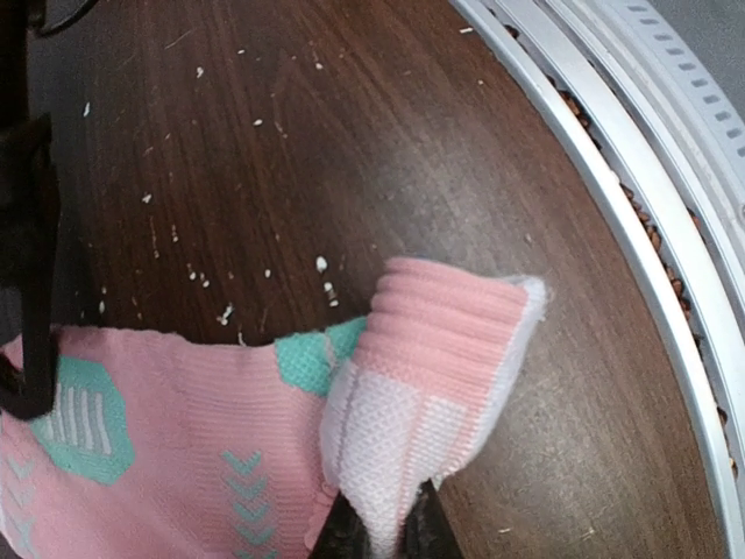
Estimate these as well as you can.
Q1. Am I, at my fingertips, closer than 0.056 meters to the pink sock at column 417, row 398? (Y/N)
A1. Y.

